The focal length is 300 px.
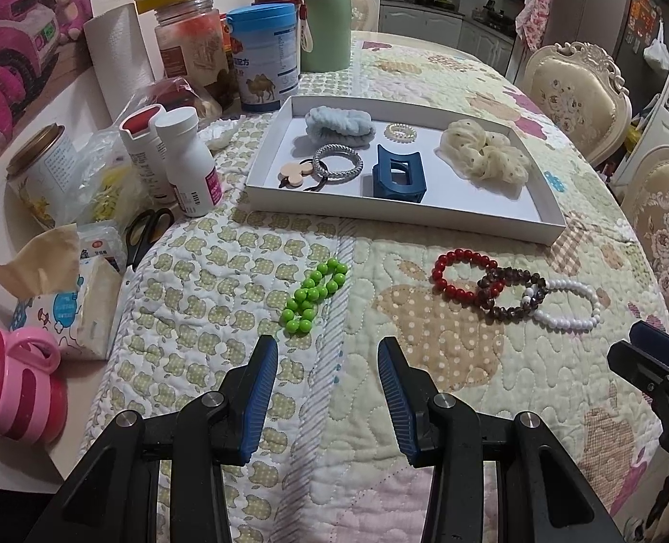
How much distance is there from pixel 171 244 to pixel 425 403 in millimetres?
252

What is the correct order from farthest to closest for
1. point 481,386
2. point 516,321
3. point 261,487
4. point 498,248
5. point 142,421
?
point 498,248 → point 516,321 → point 481,386 → point 261,487 → point 142,421

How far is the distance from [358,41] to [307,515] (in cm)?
100.9

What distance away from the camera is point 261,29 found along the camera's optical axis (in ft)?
0.947

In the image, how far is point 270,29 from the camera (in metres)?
0.293

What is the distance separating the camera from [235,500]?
148mm

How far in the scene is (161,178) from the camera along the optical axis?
26.3 cm

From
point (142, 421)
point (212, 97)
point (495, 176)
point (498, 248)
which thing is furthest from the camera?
point (212, 97)

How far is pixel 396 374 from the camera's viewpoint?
9.5 cm

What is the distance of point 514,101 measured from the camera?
0.505 meters

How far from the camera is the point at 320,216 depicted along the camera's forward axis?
0.924 ft

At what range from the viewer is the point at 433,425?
0.235ft

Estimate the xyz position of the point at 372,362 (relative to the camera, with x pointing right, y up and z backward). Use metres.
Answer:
(0.028, -0.066, -0.207)

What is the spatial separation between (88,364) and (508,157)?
0.501 m

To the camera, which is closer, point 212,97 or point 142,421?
point 142,421

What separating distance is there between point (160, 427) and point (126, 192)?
0.288 metres

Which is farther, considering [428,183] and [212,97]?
[212,97]

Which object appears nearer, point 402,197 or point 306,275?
point 306,275

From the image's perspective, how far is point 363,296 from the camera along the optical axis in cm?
23.7

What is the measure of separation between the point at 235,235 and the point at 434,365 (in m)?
0.206

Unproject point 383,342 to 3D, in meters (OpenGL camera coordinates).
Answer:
(0.020, -0.029, -0.118)

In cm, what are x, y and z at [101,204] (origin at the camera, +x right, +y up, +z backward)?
(-24.4, 7.2, -23.4)

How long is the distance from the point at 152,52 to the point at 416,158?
1.438ft
